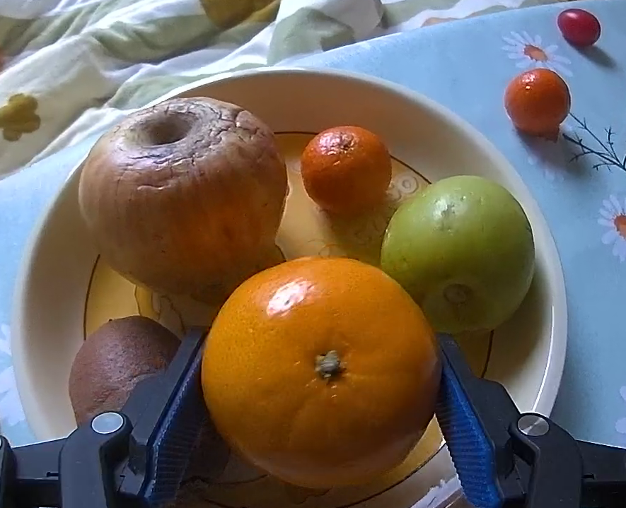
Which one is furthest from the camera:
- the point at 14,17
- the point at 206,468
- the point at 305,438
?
the point at 14,17

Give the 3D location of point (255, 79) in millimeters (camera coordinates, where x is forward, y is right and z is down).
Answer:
(187, -26, -79)

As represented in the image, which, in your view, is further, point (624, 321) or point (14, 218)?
point (14, 218)

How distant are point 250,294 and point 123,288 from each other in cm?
9.8

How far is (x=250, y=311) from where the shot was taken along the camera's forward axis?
0.09 m

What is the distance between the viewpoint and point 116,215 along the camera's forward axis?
0.12 m

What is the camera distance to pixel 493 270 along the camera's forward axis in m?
0.12

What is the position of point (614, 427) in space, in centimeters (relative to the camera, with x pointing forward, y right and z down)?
(14.1, 12.6, 7.5)

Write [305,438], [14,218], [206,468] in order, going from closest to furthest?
[305,438] → [206,468] → [14,218]

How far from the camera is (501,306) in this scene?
130 millimetres

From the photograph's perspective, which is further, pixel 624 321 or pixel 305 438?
pixel 624 321

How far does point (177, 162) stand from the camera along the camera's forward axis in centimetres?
11.8

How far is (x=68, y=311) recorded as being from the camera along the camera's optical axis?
154 mm

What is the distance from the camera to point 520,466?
0.224 feet

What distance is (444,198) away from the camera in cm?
13.0

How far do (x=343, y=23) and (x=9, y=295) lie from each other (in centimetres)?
44.0

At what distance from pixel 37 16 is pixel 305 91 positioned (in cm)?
67.1

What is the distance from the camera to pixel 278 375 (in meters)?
0.08

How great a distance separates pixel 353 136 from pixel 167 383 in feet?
0.38

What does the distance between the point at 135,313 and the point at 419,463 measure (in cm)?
12.1

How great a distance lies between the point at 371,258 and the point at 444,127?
0.06 m

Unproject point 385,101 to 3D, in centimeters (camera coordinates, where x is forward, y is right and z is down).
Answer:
(18.3, 3.2, -6.7)
